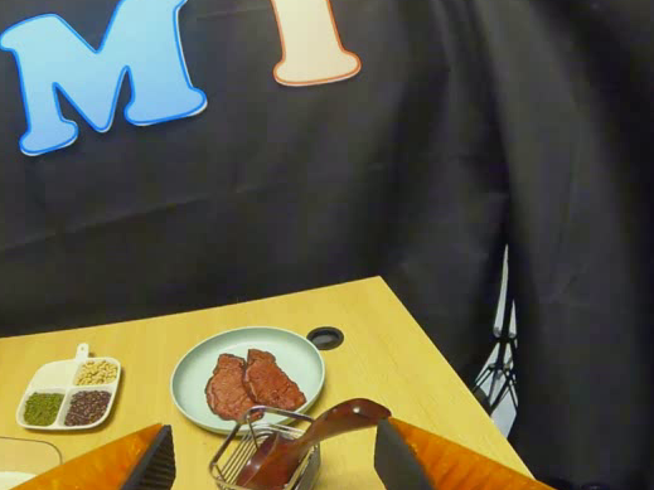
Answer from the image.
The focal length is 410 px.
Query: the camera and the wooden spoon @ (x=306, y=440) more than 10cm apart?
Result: yes
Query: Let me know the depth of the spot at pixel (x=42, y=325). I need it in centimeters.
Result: Its depth is about 68.4cm.
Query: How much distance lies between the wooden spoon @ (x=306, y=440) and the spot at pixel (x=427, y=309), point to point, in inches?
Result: My estimate is 23.5in.
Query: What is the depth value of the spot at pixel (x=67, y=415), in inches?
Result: Around 16.2in.
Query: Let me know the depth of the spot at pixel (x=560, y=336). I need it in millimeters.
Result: About 621mm from the camera.
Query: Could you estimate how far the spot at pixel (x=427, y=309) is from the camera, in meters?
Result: Approximately 0.822m.
